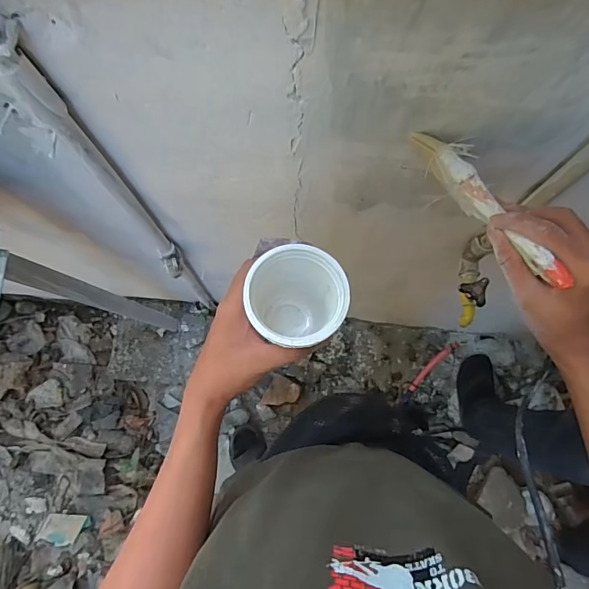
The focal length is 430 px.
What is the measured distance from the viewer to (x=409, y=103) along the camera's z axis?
1.304ft

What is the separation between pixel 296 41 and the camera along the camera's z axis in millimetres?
328

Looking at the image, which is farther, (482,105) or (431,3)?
(482,105)

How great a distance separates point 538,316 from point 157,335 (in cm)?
116.6

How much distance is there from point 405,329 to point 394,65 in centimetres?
115.6

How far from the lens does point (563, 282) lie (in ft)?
1.095

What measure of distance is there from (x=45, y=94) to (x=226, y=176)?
22.0cm

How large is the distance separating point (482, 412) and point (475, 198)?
122.8 centimetres

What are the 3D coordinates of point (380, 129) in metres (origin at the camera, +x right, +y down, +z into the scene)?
(0.088, -0.170, 0.441)

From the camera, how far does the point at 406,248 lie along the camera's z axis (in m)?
1.425

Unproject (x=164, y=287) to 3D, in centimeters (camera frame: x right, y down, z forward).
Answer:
(-39.6, -2.1, 130.6)

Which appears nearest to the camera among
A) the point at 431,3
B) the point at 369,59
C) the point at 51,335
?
the point at 431,3

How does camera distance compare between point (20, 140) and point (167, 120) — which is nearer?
point (167, 120)

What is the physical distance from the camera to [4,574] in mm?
1334

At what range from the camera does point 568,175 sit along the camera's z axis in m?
0.462

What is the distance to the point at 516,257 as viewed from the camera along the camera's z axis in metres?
0.366

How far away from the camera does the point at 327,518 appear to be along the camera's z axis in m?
0.301

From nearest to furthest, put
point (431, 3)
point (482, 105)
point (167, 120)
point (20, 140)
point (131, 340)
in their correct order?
point (431, 3), point (482, 105), point (167, 120), point (20, 140), point (131, 340)

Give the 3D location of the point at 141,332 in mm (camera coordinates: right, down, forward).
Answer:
(-478, 118, 1339)

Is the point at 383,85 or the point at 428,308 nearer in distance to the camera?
the point at 383,85

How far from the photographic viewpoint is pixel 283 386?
1.383 metres

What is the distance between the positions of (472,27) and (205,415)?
373 mm

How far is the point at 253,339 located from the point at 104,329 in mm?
1316
